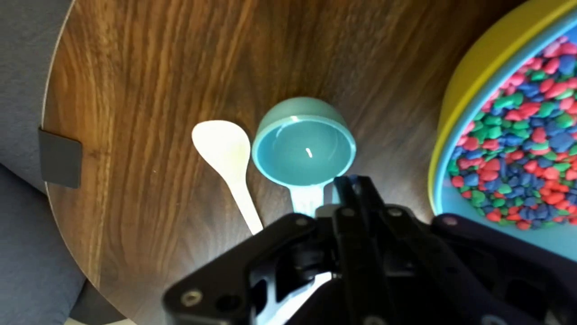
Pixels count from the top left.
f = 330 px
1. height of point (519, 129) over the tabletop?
0.048 m
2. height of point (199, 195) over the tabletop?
0.000 m
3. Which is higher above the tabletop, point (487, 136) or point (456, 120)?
Point (456, 120)
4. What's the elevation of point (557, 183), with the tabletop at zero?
0.046 m
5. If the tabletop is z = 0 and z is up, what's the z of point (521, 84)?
0.048 m
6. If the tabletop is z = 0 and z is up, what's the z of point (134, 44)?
0.000 m
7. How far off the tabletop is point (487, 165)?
0.043 m
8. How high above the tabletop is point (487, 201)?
0.047 m
